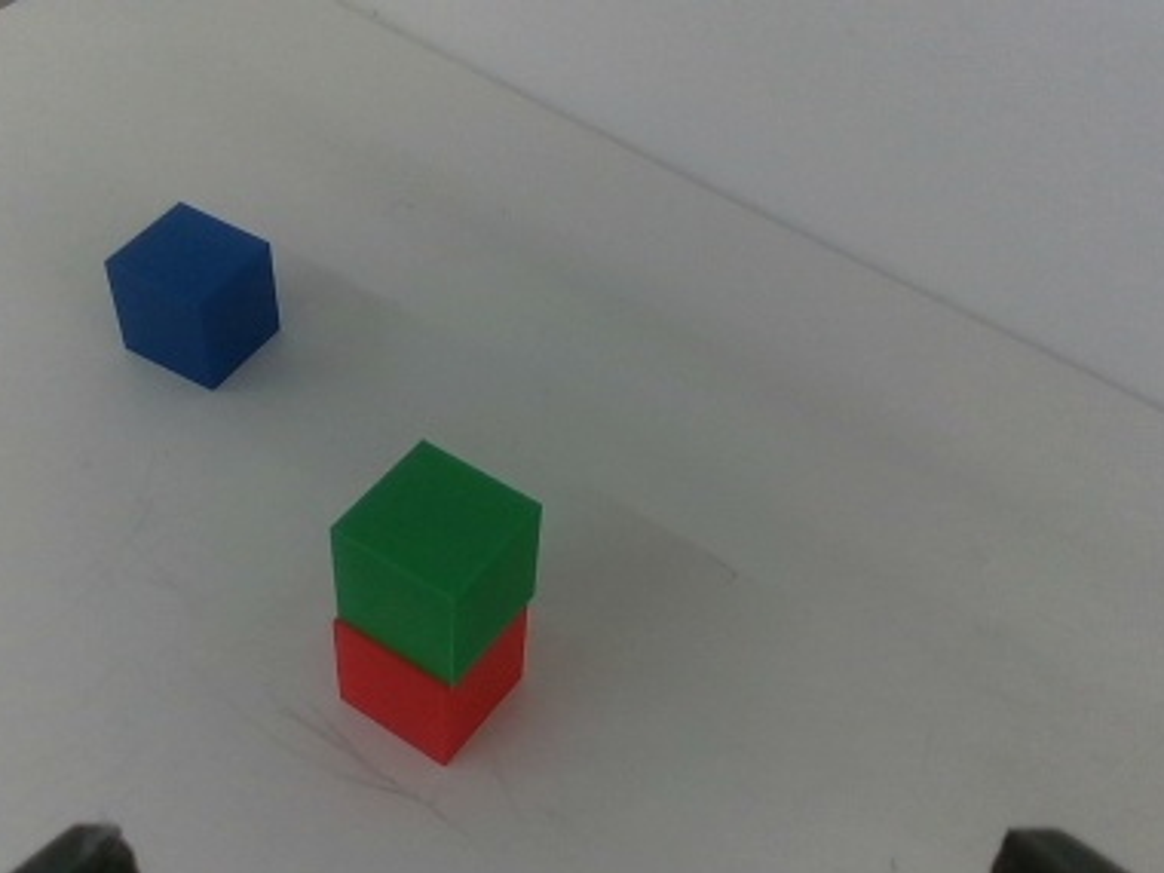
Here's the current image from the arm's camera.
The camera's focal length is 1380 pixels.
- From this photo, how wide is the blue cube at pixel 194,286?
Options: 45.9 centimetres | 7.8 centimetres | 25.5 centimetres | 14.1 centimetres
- 7.8 centimetres
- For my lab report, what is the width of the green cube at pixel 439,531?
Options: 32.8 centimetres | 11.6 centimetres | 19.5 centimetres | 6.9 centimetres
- 6.9 centimetres
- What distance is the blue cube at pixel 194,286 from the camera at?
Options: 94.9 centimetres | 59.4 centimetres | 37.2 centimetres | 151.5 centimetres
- 59.4 centimetres
